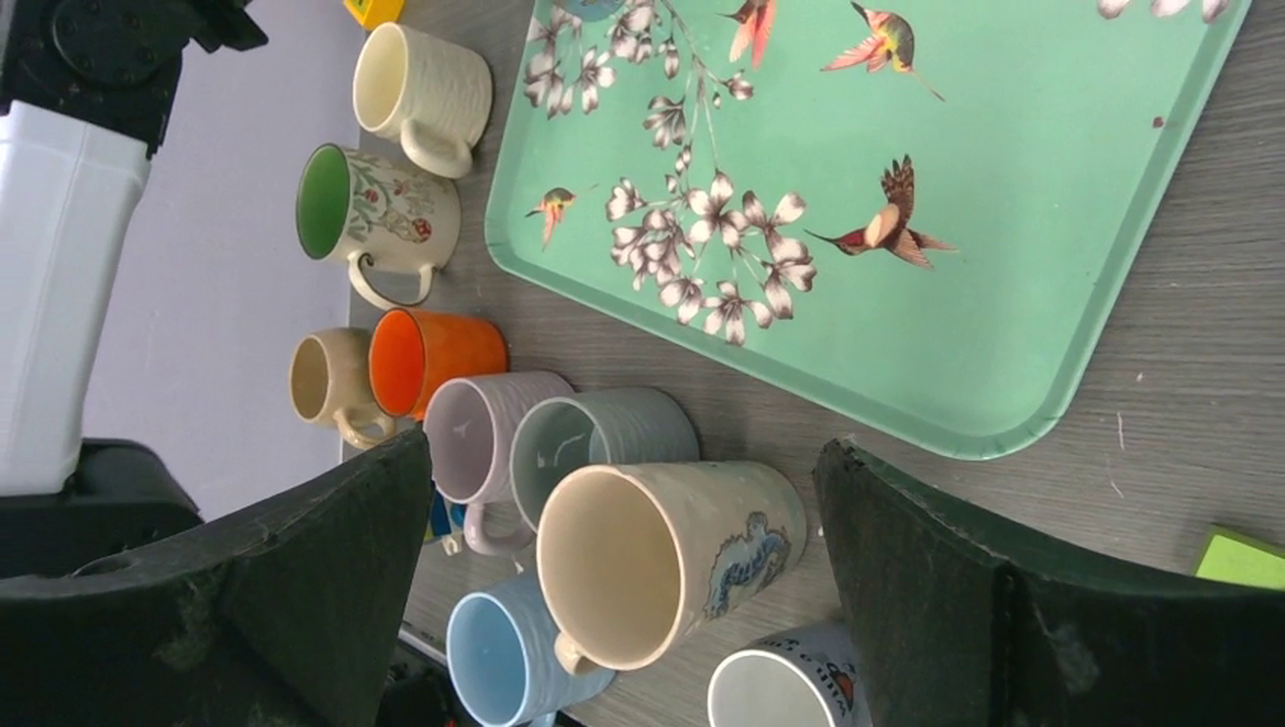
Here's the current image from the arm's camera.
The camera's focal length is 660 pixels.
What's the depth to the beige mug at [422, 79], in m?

0.536 m

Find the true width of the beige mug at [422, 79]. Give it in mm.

121 mm

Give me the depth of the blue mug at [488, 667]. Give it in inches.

18.5 in

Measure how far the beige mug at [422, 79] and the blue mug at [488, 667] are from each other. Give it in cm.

46.4 cm

